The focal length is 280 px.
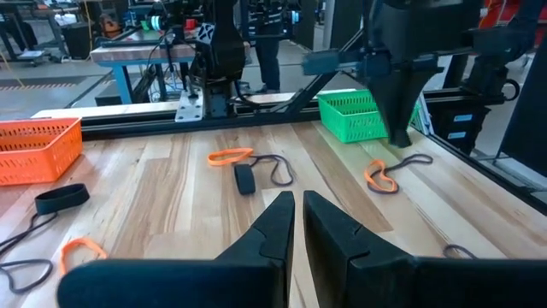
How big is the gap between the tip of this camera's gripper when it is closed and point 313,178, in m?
0.282

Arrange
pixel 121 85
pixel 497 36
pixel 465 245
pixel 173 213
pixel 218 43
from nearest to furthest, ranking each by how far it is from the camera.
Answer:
1. pixel 497 36
2. pixel 465 245
3. pixel 173 213
4. pixel 218 43
5. pixel 121 85

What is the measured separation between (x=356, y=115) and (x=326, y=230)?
1.307ft

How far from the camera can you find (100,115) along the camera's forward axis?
55.0 centimetres

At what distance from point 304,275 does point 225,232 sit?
99 millimetres

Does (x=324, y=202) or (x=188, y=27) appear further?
(x=188, y=27)

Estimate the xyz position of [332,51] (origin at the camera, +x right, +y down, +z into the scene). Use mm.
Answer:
(52, -95, 251)

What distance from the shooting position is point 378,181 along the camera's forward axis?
37.7 centimetres

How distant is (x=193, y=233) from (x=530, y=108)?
92.18 inches

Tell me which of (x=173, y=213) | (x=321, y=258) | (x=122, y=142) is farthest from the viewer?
(x=122, y=142)

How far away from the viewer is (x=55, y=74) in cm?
409.0

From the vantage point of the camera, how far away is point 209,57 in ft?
1.512

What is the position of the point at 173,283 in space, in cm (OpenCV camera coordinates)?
(-1.3, 1.6, 3.5)

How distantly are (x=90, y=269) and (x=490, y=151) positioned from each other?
259.1 centimetres

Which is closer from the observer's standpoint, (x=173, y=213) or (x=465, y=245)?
(x=465, y=245)

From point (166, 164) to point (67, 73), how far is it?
498.0 centimetres

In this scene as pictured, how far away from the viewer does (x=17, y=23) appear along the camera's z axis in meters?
4.225

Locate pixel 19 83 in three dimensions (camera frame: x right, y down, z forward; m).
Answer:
(-3.544, -1.008, 3.796)

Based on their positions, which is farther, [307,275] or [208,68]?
[208,68]

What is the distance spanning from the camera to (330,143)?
0.478 metres

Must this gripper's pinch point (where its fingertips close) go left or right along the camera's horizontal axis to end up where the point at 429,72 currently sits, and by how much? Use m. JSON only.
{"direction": "right", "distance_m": 0.129}

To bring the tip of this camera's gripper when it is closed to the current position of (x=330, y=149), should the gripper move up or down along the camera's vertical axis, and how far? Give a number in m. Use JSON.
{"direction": "up", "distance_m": 0.031}

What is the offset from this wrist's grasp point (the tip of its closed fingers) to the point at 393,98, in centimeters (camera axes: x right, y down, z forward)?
(10.4, -7.5, 15.8)

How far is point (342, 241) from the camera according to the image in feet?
0.216

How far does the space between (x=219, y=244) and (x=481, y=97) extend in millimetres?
656

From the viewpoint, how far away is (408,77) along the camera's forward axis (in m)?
0.257

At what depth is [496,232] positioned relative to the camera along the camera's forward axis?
0.971 feet
